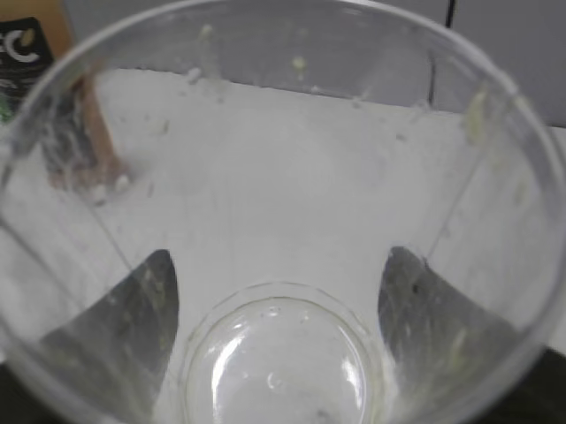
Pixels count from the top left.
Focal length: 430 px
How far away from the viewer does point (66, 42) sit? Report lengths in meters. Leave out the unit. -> 0.250
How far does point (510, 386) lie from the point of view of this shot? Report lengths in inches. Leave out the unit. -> 2.5
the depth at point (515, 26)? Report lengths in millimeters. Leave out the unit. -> 319
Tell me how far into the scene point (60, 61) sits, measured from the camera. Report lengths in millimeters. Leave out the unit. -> 232
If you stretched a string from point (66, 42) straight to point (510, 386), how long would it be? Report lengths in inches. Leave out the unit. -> 10.6
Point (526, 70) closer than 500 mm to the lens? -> Yes.
